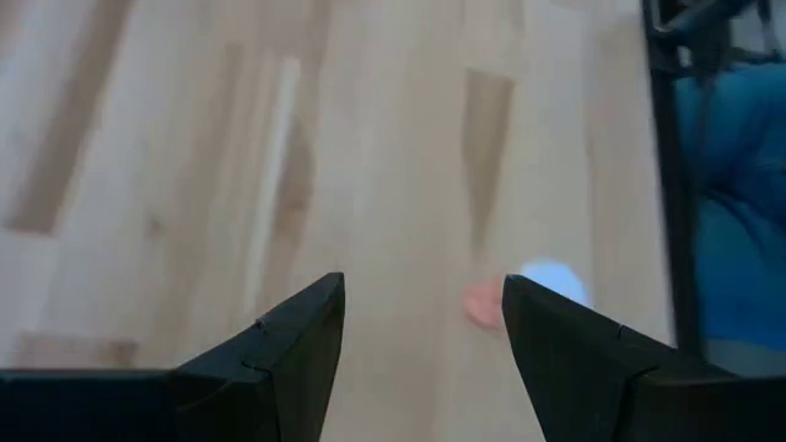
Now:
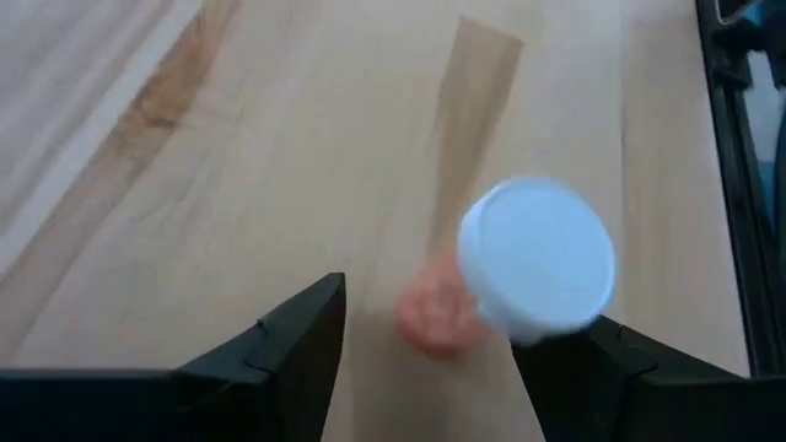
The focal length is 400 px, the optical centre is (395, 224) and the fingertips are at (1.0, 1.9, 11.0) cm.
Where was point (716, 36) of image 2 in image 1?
[656, 39]
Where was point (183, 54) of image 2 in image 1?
[293, 153]
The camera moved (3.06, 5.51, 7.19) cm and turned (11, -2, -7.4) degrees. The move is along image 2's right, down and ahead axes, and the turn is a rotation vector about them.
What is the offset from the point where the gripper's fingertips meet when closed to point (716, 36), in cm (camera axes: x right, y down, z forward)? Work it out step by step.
Match in image 1: (656, 39)
Lens distortion: small
Corrected for the turn = (656, 39) rotated by (-11, 2, 7.4) degrees = (676, 156)
Shift in y = 156 - 36 = 120 px
Pixels from centre = 156 - 224 = -68 px
Depth = (focal length · move down - pixels from centre · move ahead) / shift = (400 · 5.51 - (-68) · 7.19) / 120 = (2204 - (-488.92)) / 120 = 2692.92 / 120 = 22.4 cm
Right of the camera ≈ 18.3 cm
Down from the camera ≈ -10.7 cm
Offset = (right, down, depth) - fingertips = (18.3, -10.7, 22.4) - (1.0, 1.9, 11.0) = (17.3, -12.6, 11.4) cm
Would the fingertips close on that exact spot? no
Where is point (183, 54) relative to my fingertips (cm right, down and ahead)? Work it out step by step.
Match in image 1: (293, 153)
Lens distortion: small
Corrected for the turn = (293, 153) rotated by (-11, 2, 7.4) degrees = (314, 219)
Shift in y = 219 - 54 = 165 px
Pixels from centre = 219 - 224 = -5 px
Depth = (focal length · move down - pixels from centre · move ahead) / shift = (400 · 5.51 - (-5) · 7.19) / 165 = (2204 - (-35.95)) / 165 = 2239.95 / 165 = 13.6 cm
Right of the camera ≈ -7.3 cm
Down from the camera ≈ -5.9 cm
Offset = (right, down, depth) - fingertips = (-7.3, -5.9, 13.6) - (1.0, 1.9, 11.0) = (-8.3, -7.8, 2.6) cm
Would the fingertips close on that exact spot? no
